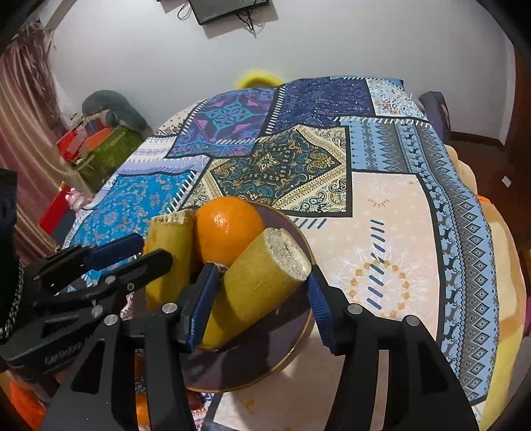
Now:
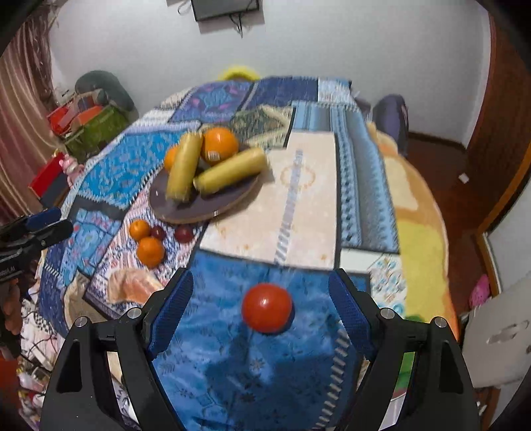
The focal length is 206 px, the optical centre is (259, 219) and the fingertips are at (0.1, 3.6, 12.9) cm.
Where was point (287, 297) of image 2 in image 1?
out of view
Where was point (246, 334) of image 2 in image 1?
out of view
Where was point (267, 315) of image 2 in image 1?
out of view
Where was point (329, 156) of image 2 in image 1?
[425, 237]
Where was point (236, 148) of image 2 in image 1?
[259, 229]
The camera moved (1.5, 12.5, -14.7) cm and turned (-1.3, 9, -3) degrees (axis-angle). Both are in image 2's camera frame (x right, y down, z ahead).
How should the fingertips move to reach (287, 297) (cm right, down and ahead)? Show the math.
Same point in image 1: out of view, so can't triangulate
Depth by eye ≈ 17.3 cm
Right of the camera ≈ 2.5 cm
Down from the camera ≈ 6.9 cm
Offset = (right, down, depth) - fingertips = (2.5, 6.9, 17.3) - (0.1, 3.6, 12.9) = (2.4, 3.3, 4.4) cm
Between the fingers? no
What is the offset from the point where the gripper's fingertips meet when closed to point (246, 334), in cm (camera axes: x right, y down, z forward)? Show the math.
Same point in image 1: out of view, so can't triangulate
Depth by eye ≈ 18.2 cm
Right of the camera ≈ -1.3 cm
Down from the camera ≈ 11.4 cm
Offset = (right, down, depth) - fingertips = (-1.3, 11.4, 18.2) - (0.1, 3.6, 12.9) = (-1.4, 7.8, 5.3) cm
Between the fingers? no
